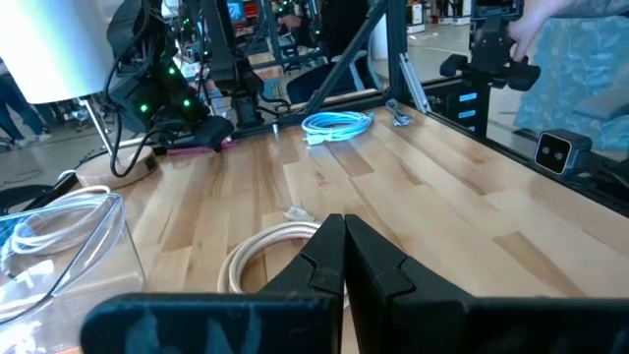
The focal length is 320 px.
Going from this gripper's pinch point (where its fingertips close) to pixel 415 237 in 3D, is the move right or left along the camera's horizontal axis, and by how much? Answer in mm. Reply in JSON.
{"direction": "right", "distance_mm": 95}

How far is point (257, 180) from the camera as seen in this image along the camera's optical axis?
20.71 inches

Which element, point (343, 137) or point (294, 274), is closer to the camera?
point (294, 274)

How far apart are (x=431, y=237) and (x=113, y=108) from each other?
18.85 inches

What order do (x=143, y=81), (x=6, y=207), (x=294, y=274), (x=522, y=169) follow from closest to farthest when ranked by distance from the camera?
(x=294, y=274)
(x=522, y=169)
(x=143, y=81)
(x=6, y=207)

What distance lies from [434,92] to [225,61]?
51.6cm

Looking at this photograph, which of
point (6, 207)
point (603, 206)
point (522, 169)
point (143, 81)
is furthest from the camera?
point (6, 207)

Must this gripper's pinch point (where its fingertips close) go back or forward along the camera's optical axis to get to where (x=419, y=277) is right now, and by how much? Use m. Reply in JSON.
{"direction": "back", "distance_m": 0.045}

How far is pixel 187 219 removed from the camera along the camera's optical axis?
17.76 inches

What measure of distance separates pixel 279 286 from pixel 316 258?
0.01 m

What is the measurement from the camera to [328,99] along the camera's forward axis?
2.749 ft

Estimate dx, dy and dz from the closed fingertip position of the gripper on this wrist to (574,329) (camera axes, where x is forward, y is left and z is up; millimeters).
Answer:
(-74, -19, 2)

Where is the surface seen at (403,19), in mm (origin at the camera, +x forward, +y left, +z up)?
(707, -194, 360)

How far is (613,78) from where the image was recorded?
1889mm

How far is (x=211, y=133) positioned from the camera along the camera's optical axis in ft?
1.81

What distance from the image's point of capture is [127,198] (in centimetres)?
54.8

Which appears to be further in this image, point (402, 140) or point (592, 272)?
point (402, 140)

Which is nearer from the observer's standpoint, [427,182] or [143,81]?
[427,182]

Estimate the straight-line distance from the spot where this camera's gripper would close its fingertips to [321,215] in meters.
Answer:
0.30

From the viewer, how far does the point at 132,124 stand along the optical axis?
488 mm

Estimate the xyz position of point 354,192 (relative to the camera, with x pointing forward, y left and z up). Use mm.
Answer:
(443, -52, -17)

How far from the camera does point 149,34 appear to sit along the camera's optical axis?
1.540ft

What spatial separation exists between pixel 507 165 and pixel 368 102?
0.41 m

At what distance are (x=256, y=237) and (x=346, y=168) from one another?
0.21 metres

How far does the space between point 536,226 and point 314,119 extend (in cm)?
47.8

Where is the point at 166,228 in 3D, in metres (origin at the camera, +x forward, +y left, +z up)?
(0.438, 0.208, -0.067)

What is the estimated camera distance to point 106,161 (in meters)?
0.62
